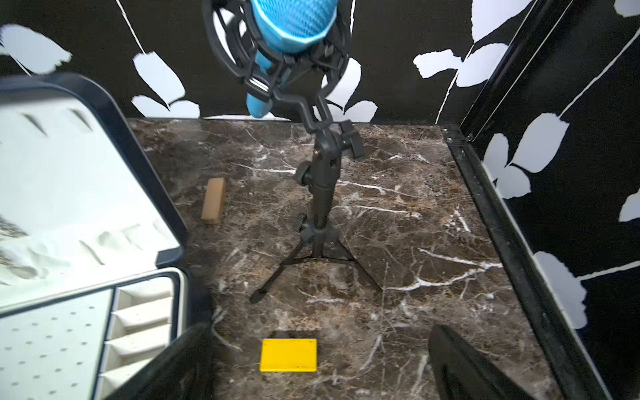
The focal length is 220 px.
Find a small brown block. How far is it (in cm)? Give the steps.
Pixel: (216, 185)
Edge pixels: (210, 222), (219, 177)
Size in the image = √((219 − 210)² + (222 − 177)²) = 46 px
Actual size ≈ 7.4 cm
Distance = focal length × actual size / size in the image = 220 × 7.4 / 46 = 35.4 cm
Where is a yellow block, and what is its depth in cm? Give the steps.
Pixel: (287, 354)
Edge pixels: (261, 355), (316, 355)
Size in the image = 316 − 261 = 55 px
Actual size ≈ 6.0 cm
Distance = focal length × actual size / size in the image = 220 × 6.0 / 55 = 24.0 cm
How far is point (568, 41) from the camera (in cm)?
33.1
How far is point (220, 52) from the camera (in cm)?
12.9
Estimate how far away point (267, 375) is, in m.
0.243
